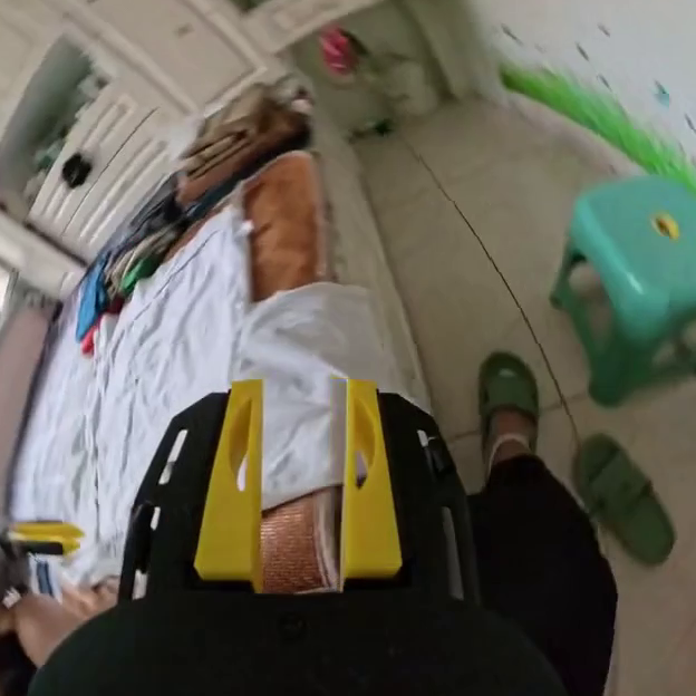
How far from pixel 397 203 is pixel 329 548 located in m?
1.145

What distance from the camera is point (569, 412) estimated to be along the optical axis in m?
0.544

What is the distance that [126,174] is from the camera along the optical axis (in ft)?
3.281

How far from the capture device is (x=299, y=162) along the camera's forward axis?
0.540 metres

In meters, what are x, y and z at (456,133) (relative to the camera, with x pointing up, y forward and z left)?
(0.927, 1.151, -0.481)

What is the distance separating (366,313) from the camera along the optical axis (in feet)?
1.045

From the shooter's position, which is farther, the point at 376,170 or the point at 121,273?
the point at 376,170

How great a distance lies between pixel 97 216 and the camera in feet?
3.615

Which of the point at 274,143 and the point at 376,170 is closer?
the point at 274,143

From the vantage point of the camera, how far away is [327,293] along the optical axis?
0.312 m

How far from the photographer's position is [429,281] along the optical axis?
86.4cm

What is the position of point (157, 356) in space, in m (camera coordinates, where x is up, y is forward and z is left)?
(-0.007, 0.440, 0.301)

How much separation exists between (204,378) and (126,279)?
58.3 cm

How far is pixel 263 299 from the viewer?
0.354 m

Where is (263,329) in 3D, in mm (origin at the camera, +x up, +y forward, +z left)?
(19, 303, 83)

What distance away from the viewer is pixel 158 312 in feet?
1.750

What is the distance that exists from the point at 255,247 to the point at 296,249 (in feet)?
0.308

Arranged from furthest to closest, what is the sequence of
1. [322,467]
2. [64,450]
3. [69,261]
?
[69,261]
[64,450]
[322,467]

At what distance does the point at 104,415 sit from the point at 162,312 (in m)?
0.237

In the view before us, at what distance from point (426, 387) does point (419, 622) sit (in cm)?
71.6

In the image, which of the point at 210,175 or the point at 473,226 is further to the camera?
the point at 473,226

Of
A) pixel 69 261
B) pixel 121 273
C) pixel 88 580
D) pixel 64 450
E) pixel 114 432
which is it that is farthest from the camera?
pixel 69 261

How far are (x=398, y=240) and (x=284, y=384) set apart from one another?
859 millimetres
